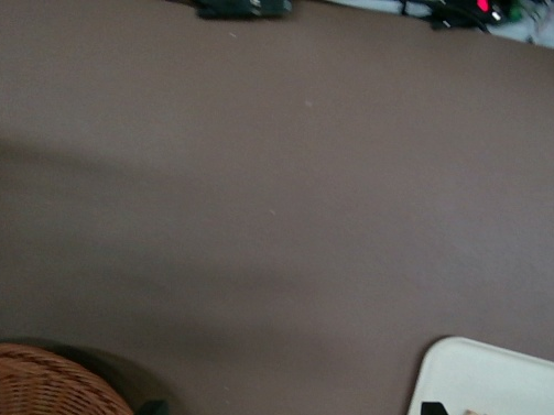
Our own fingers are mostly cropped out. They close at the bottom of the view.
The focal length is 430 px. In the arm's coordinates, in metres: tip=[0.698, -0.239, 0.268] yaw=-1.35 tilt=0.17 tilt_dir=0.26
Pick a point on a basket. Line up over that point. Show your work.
Basket: pixel (44, 410)
Where the gripper would land: (318, 323)
Offset right in the image: about -0.266 m
Offset up in the image: about -0.082 m
Image right, in the arm's axes = (cos(yaw), sin(yaw)) = (cos(-1.35), sin(-1.35)) = (0.219, -0.976)
Image up, in the arm's axes = (-sin(yaw), cos(yaw)) = (0.976, 0.219)
Move = offset right * image right + offset up * image up = -0.266 * (0.219, -0.976) + (-0.082) * (0.976, 0.219) = (-0.138, 0.242) m
New position = tip + move = (0.698, -0.239) + (-0.138, 0.242) = (0.560, 0.003) m
Length of the move = sqrt((-0.138)^2 + 0.242^2) = 0.279 m
Lined up before moving (within 0.02 m)? 0.279 >= 0.02, so no
